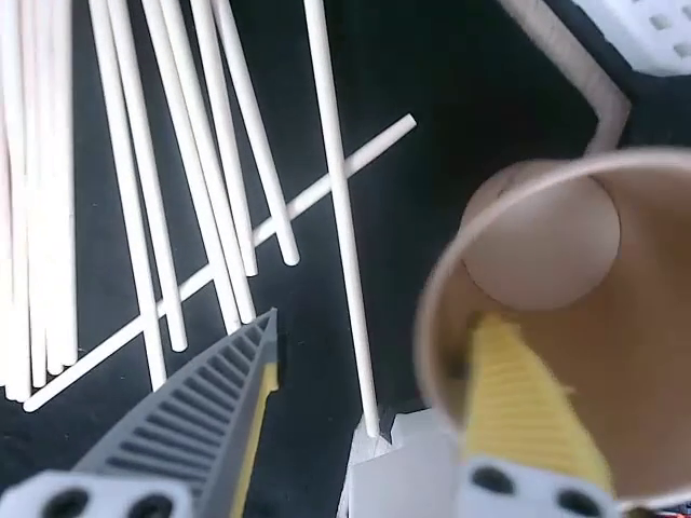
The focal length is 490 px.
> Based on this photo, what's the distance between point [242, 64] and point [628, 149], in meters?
0.135
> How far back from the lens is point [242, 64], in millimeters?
170
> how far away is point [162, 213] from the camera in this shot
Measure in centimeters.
18.5
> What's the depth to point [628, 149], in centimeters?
16.8
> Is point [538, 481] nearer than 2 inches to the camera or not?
no
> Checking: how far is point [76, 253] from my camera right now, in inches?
7.7
